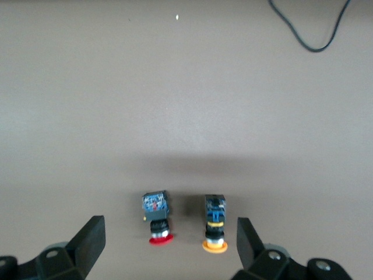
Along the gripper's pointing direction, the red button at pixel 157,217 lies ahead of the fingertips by 173 millimeters.
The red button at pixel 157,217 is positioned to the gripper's left.
